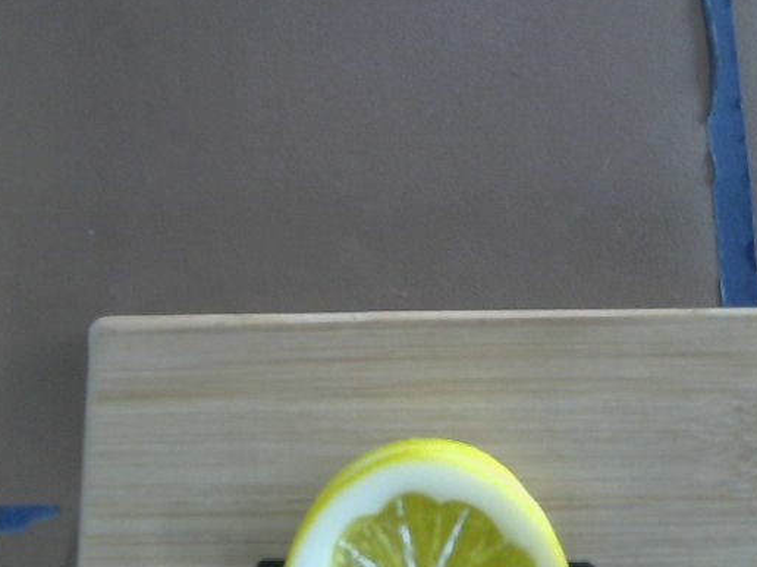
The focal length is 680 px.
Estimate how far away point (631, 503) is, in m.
0.157
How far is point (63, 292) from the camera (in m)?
0.182
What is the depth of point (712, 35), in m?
0.188
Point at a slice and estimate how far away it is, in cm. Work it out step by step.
Location: (429, 528)
Edges: (310, 508), (542, 508)
Span in the image = 542 - 310 = 232 px
True span ≈ 4.3 cm
Depth = focal length * true span / span in the image = 680 * 4.3 / 232 = 12.6 cm
